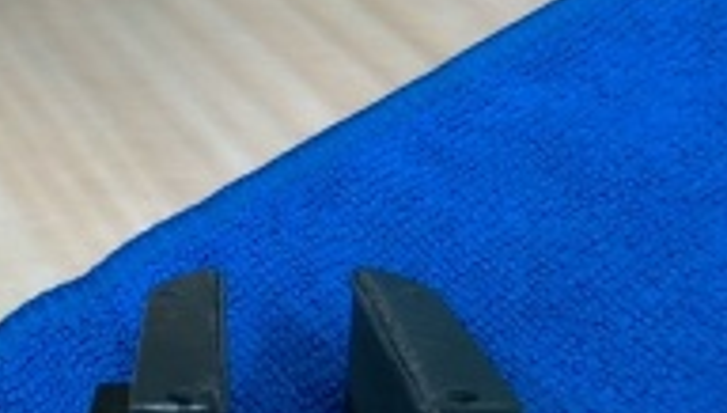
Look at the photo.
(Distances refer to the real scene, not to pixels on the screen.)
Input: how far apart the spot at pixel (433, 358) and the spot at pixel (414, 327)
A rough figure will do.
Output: 6 millimetres.
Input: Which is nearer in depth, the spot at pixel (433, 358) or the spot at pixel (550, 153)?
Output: The spot at pixel (433, 358).
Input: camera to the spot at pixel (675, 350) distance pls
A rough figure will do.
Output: 104 millimetres.
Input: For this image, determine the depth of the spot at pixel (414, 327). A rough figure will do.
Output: 85 millimetres.
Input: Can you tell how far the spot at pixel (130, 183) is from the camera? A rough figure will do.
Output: 134 millimetres.
